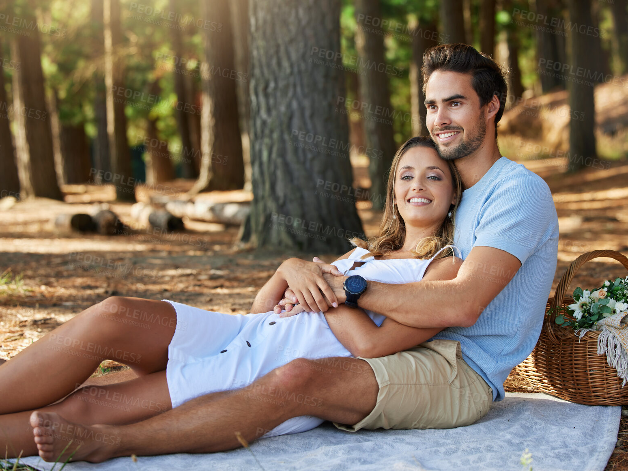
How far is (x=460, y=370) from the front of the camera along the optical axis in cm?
274

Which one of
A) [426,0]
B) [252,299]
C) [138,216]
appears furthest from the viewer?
[426,0]

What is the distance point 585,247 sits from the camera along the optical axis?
23.3 feet

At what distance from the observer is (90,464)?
2.28 metres

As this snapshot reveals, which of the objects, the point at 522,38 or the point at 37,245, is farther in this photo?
the point at 522,38

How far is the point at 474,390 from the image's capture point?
2760 millimetres

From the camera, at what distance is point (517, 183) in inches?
108

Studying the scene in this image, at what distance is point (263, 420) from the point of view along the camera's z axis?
2.44m

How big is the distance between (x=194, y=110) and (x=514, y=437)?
1890 centimetres

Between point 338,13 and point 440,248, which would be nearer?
point 440,248

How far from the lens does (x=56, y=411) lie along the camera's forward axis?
2426 millimetres

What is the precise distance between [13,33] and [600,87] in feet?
56.2

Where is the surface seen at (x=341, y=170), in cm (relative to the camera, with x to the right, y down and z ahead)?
(30, -71, 658)

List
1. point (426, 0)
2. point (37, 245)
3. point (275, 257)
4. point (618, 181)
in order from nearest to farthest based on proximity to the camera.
point (275, 257) → point (37, 245) → point (618, 181) → point (426, 0)

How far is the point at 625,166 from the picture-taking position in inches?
500

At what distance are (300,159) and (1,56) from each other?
8.68 meters

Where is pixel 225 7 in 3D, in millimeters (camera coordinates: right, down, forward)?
(-1878, -4831, 12716)

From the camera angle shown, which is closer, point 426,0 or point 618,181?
point 618,181

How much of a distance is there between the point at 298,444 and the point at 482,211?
1.35 metres

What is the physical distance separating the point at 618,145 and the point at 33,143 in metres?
13.3

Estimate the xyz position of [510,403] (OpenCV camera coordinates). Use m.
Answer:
(1.01, 0.87, 3.09)

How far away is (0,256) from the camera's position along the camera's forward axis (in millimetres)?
6712

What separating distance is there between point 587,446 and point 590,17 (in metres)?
12.3
